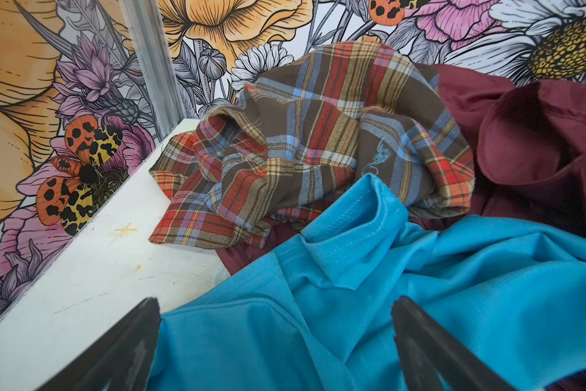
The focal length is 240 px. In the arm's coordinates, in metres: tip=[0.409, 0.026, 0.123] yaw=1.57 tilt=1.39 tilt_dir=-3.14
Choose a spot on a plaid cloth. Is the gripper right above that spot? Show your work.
Plaid cloth: at (329, 133)
Where the gripper would land: (275, 380)
Error right in the picture ≈ 0.048 m
Error up in the picture ≈ 0.140 m
Picture right, in the arm's axes = (cos(yaw), sin(yaw)) = (cos(1.57), sin(1.57)) = (0.001, 1.000)
Picture up, in the arm's axes = (-sin(yaw), cos(yaw)) = (-1.000, 0.001)
Move = error right × picture right + error up × picture up = 0.048 × (0.001, 1.000) + 0.140 × (-1.000, 0.001) = (-0.140, 0.048) m
Goal = tip + move = (0.409, 0.026) + (-0.140, 0.048) = (0.269, 0.074) m
Distance to move = √((-0.140)² + 0.048²) = 0.148 m
Lined up (within 0.02 m)? 0.148 ≥ 0.02, so no
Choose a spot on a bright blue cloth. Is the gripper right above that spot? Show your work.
Bright blue cloth: at (523, 287)
Where the gripper would land: (275, 380)
Error right in the picture ≈ 0.145 m
Error up in the picture ≈ 0.028 m
Picture right, in the arm's axes = (cos(yaw), sin(yaw)) = (cos(1.57), sin(1.57)) = (0.001, 1.000)
Picture up, in the arm's axes = (-sin(yaw), cos(yaw)) = (-1.000, 0.001)
Move = error right × picture right + error up × picture up = 0.145 × (0.001, 1.000) + 0.028 × (-1.000, 0.001) = (-0.028, 0.145) m
Goal = tip + move = (0.409, 0.026) + (-0.028, 0.145) = (0.381, 0.171) m
Distance to move = √((-0.028)² + 0.145²) = 0.148 m
Lined up (within 0.02 m)? 0.148 ≥ 0.02, so no
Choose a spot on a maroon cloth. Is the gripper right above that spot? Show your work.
Maroon cloth: at (545, 133)
Where the gripper would land: (275, 380)
Error right in the picture ≈ 0.206 m
Error up in the picture ≈ 0.115 m
Picture right, in the arm's axes = (cos(yaw), sin(yaw)) = (cos(1.57), sin(1.57)) = (0.001, 1.000)
Picture up, in the arm's axes = (-sin(yaw), cos(yaw)) = (-1.000, 0.001)
Move = error right × picture right + error up × picture up = 0.206 × (0.001, 1.000) + 0.115 × (-1.000, 0.001) = (-0.115, 0.206) m
Goal = tip + move = (0.409, 0.026) + (-0.115, 0.206) = (0.294, 0.232) m
Distance to move = √((-0.115)² + 0.206²) = 0.236 m
Lined up (within 0.02 m)? 0.236 ≥ 0.02, so no
